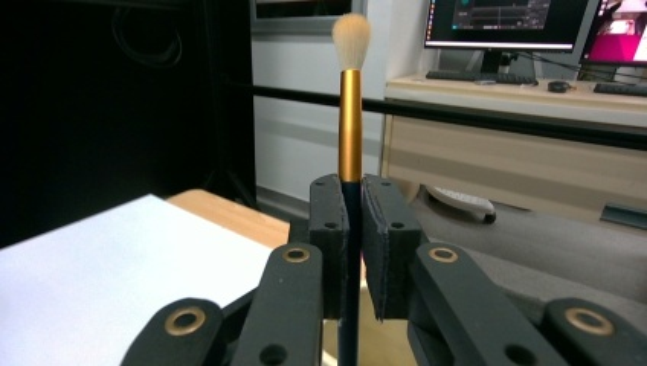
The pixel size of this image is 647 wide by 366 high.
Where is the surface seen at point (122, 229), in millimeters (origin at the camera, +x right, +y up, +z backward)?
(-315, -74, -518)

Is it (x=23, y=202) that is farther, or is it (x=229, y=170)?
(x=229, y=170)

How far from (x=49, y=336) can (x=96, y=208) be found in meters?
1.178

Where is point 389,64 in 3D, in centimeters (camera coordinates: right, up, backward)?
(27.1, 47.7, -133.8)

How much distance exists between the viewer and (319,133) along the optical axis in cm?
163.7

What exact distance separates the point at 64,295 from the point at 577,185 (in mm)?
1377

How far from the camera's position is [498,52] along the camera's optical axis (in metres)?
1.510

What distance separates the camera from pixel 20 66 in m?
1.041

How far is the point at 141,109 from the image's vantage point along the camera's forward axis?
136.8cm

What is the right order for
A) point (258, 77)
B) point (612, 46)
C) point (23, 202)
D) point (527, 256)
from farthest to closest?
point (258, 77)
point (527, 256)
point (612, 46)
point (23, 202)

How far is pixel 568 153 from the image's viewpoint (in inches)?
42.99

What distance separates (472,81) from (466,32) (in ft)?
0.964

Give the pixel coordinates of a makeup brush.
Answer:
(350, 115)

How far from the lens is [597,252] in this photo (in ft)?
5.062

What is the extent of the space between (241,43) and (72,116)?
776 millimetres

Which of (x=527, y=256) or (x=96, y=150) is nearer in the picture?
(x=96, y=150)

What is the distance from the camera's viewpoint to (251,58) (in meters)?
1.636

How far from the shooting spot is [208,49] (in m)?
1.418
